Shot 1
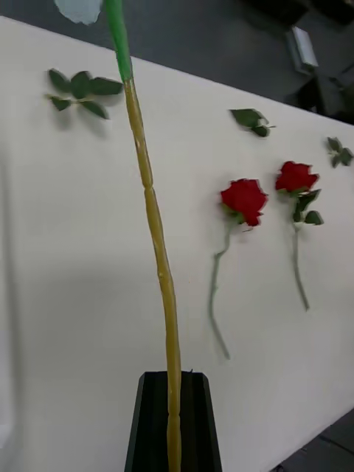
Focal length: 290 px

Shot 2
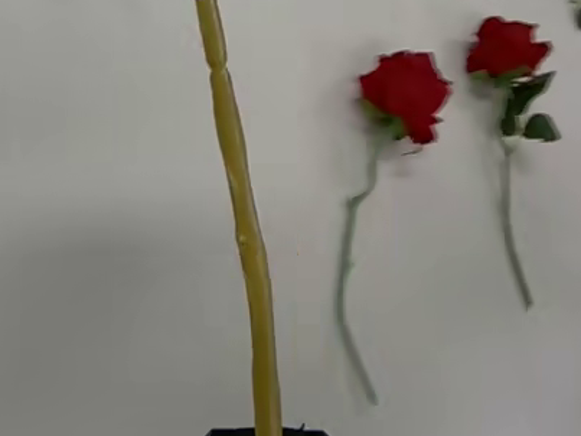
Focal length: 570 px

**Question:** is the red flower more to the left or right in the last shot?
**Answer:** right

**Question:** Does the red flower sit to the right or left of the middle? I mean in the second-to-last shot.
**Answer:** right

